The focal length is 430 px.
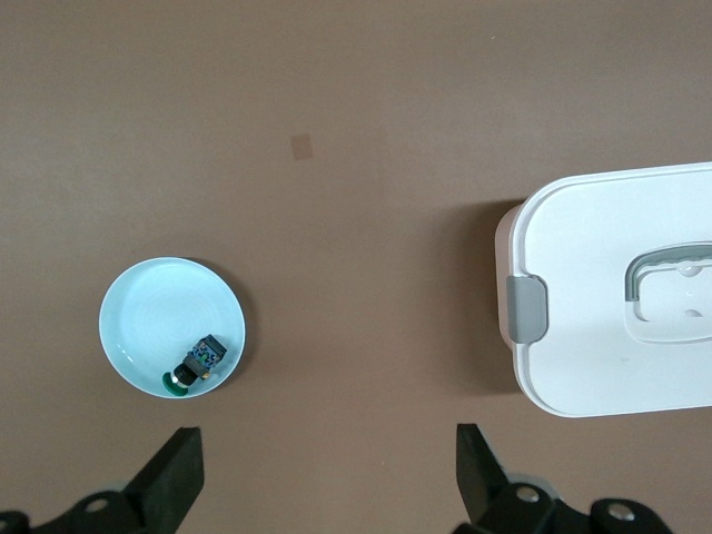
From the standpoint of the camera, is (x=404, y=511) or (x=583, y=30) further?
(x=404, y=511)

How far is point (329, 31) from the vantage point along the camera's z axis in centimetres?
51.5

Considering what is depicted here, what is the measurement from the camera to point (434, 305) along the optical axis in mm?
561

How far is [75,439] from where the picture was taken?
0.585 m

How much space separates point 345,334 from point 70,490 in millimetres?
444

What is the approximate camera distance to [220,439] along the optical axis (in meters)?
0.585

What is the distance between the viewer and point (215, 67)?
52.0 centimetres

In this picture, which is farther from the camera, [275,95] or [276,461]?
[276,461]

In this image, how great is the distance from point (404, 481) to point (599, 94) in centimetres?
56.4

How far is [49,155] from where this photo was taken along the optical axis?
0.533 metres

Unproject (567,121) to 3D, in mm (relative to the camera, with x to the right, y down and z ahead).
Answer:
(258, -186, 531)

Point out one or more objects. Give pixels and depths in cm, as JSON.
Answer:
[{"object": "green-capped switch", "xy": [198, 361], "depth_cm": 53.8}]

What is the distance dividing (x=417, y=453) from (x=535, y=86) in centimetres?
50.0

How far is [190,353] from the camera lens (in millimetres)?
540

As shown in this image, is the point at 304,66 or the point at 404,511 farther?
the point at 404,511

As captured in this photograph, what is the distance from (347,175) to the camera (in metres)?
0.538

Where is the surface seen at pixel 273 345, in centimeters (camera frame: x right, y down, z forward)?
(-11.4, 9.7, 56.7)

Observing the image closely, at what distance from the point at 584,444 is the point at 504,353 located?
17.6cm
